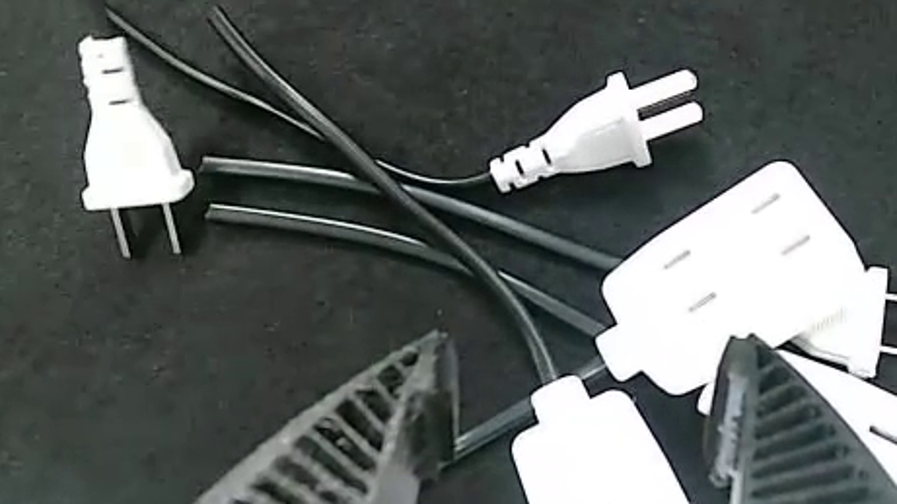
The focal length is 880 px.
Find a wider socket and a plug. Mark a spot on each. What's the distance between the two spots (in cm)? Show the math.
Wider socket: at (732, 271), depth ≈ 18.1 cm
Plug: at (872, 322), depth ≈ 19.3 cm
Difference in the image plane ≈ 3.5 cm
Depth difference = 19.3 - 18.1 = 1.2 cm
Straight-line distance = sqrt(difference in the image plane^2 + depth difference^2) = sqrt(3.5^2 + 1.2^2) = 3.7 cm
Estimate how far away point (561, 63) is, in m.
0.233
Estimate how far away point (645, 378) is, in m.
0.202
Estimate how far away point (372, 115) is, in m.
0.230
